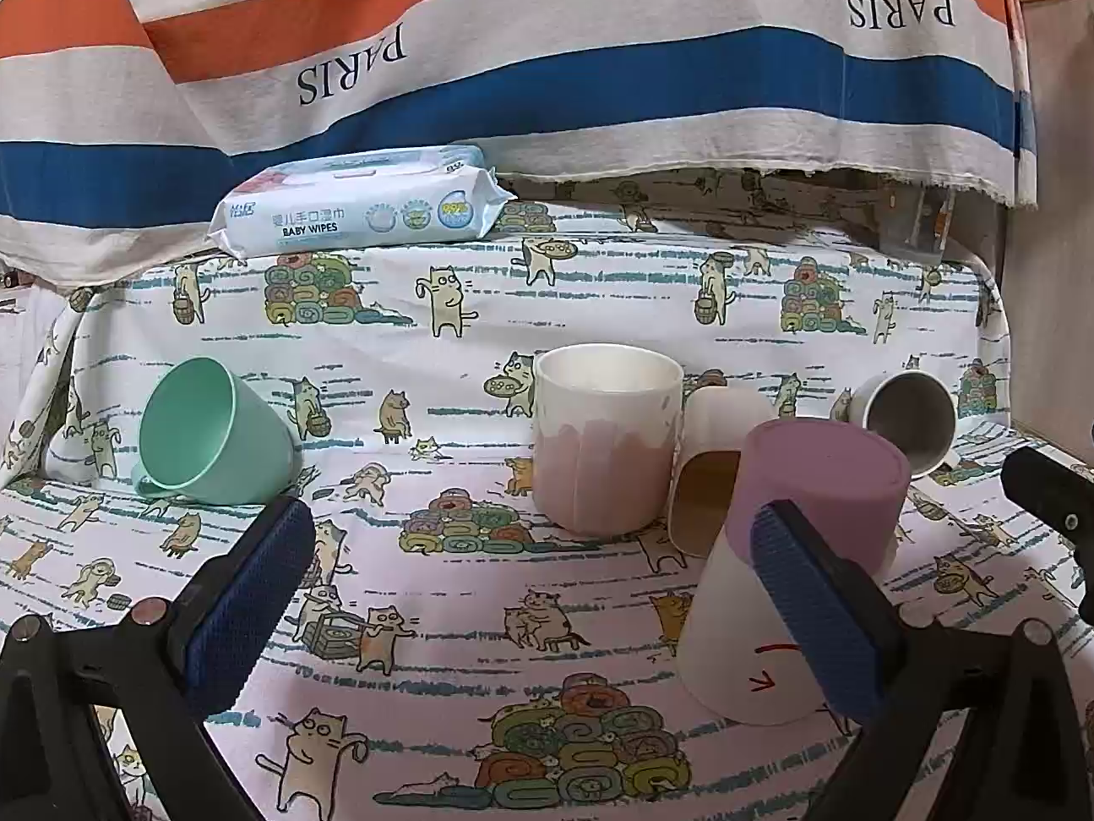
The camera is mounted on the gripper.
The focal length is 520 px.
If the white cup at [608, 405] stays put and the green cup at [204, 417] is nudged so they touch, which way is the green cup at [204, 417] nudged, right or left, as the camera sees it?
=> right
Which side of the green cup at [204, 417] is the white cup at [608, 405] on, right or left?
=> right
